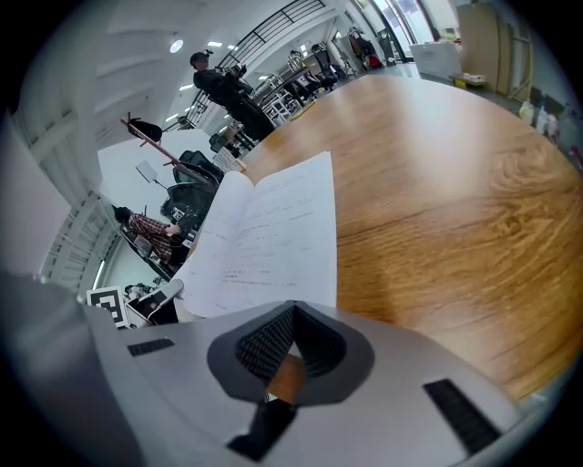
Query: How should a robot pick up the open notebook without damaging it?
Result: Close it gently first, then grip it by the spine so the pages don't bend or tear.
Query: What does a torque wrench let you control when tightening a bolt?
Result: How much twisting force is applied
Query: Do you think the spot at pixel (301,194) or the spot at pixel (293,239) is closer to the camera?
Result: the spot at pixel (293,239)
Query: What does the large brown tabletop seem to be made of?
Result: Wood, or a wood-look surface
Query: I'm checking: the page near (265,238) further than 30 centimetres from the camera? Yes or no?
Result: no
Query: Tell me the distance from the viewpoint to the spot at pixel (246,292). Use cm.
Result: 15.1 centimetres
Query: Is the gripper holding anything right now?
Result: No, the gripper doesn't appear to be holding anything.
